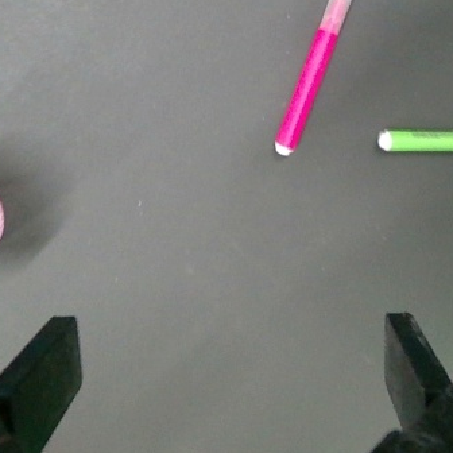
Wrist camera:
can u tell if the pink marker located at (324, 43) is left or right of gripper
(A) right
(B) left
(A)
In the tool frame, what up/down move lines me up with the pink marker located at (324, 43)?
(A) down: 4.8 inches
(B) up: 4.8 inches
(B)
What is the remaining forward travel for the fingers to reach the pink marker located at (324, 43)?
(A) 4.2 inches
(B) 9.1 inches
(B)
